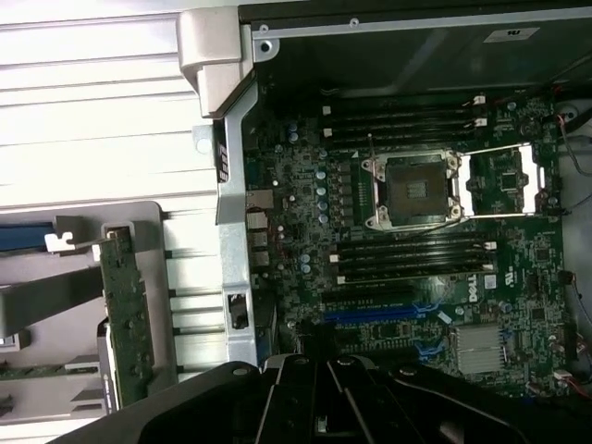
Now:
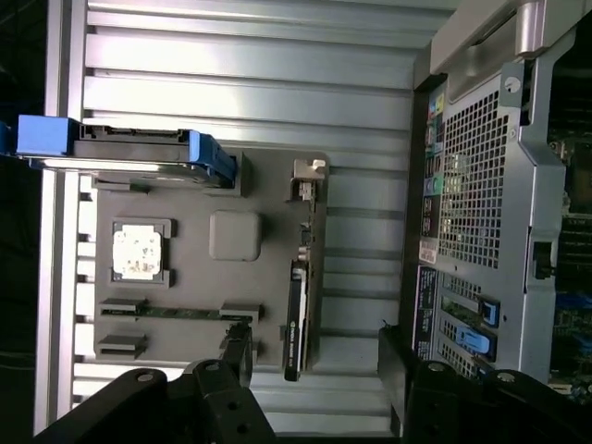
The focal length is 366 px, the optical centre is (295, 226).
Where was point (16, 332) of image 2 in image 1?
out of view
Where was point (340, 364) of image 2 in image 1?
hidden
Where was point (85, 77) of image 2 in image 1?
out of view
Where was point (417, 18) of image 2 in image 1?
hidden
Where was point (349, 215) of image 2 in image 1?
[186, 255]
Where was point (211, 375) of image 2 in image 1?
on the gripper
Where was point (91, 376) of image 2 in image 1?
out of view
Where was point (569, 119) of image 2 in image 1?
[377, 136]
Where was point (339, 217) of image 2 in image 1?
[177, 259]
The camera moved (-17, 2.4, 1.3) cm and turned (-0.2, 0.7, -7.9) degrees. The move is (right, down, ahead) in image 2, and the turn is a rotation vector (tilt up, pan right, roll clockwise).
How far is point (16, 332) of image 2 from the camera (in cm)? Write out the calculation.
In image 1: out of view, so can't triangulate
Depth: about 125.4 cm
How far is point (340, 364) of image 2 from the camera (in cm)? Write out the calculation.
In image 1: hidden, so can't triangulate
Depth: about 35.9 cm
